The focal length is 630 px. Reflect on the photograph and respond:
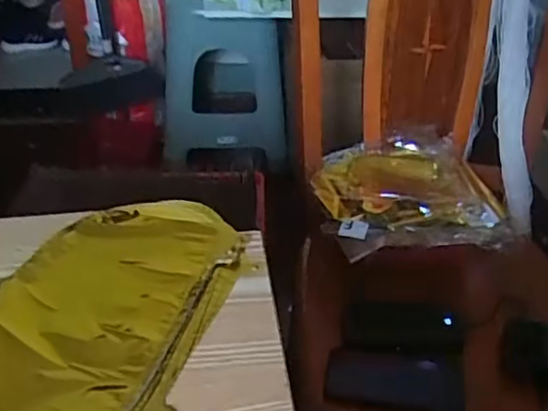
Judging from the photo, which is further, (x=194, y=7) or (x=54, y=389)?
(x=194, y=7)

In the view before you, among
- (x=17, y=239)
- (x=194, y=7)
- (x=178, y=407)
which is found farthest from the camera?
(x=194, y=7)

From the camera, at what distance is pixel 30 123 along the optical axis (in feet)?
6.969

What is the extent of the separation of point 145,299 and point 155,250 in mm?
47

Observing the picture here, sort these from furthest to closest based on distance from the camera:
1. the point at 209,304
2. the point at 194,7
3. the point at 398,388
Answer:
the point at 194,7, the point at 398,388, the point at 209,304

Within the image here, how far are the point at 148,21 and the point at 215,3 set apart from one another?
12.66 inches

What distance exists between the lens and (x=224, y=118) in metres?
1.960

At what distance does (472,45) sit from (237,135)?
3.376ft

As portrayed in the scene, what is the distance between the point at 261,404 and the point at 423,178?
0.677 meters

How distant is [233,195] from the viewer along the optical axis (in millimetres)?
1023

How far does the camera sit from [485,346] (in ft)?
2.650

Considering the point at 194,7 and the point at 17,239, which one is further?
the point at 194,7

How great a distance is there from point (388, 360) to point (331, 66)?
101.1 cm

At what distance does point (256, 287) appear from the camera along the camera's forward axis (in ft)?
1.387

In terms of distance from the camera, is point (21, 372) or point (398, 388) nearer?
point (21, 372)

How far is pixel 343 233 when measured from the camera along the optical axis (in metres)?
0.876

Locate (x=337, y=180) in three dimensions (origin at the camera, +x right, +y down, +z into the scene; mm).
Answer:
(98, -39, 966)

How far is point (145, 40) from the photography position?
6.311 feet

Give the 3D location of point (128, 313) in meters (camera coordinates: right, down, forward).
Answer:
(-0.092, 0.068, 0.395)

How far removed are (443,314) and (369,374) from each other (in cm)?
13.8

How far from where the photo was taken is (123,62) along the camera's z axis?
1.920m

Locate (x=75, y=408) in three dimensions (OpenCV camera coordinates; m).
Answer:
(-0.108, 0.111, 0.343)

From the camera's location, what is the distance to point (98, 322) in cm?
38.8
